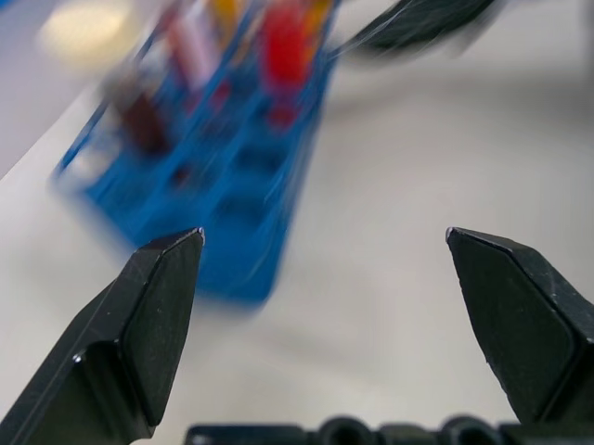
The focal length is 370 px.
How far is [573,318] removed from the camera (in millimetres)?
61

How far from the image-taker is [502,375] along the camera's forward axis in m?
0.080

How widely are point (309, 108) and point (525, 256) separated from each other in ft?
0.626

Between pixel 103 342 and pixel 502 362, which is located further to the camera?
pixel 502 362

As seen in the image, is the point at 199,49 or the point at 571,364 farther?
the point at 199,49

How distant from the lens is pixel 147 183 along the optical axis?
19.3cm

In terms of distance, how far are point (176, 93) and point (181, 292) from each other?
17.8 cm

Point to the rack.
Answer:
(232, 176)

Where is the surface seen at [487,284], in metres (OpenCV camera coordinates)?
(0.044, 0.014, 0.085)

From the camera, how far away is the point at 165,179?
0.195 m

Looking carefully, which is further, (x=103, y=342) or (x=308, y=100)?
(x=308, y=100)

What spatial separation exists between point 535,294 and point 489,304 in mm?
17

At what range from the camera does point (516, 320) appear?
7.4 centimetres

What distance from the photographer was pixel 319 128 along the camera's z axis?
27.1 centimetres

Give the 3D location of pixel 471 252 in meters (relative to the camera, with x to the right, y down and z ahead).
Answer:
(0.044, 0.007, 0.092)

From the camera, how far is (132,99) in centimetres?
16.9

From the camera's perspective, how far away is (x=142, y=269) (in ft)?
0.235

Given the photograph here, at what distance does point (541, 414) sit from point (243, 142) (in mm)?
187
